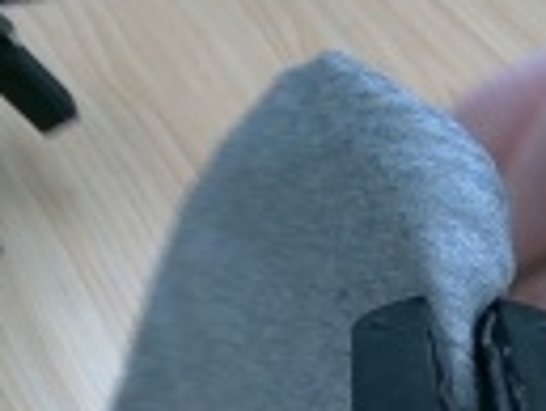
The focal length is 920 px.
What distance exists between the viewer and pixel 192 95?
0.508m

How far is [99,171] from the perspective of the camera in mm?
461

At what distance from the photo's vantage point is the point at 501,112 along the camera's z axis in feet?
0.749

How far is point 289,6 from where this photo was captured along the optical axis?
577mm

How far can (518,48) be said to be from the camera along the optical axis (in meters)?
0.558

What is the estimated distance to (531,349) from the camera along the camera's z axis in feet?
0.296

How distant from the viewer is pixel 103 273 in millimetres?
410

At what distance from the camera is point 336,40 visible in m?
0.551

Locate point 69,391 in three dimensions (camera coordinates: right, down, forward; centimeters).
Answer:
(-7.8, 7.3, 36.2)

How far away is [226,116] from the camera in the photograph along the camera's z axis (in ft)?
1.629

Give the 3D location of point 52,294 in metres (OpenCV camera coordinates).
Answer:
(-0.091, 0.038, 0.399)

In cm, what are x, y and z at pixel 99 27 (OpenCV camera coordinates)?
(-9.6, -9.9, 55.2)
